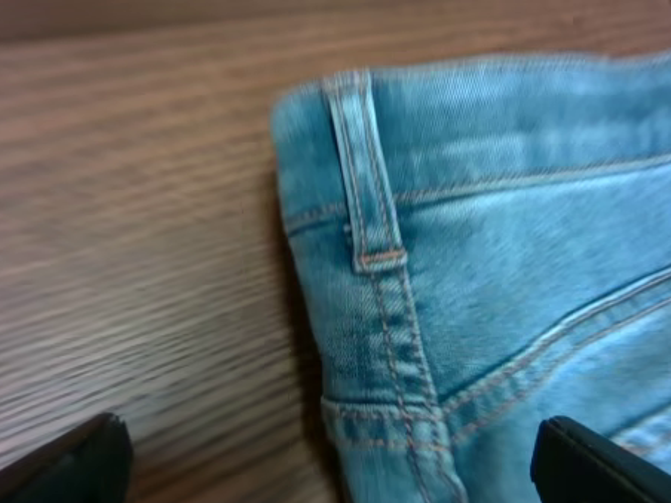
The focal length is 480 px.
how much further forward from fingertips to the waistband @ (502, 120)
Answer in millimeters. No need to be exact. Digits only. 60
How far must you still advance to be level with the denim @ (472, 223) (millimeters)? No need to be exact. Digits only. 49
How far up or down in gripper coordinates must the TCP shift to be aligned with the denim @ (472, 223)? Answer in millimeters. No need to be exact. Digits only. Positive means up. 28
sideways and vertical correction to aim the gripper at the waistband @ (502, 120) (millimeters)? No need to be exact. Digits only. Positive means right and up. 45, 53
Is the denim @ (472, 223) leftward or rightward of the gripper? right
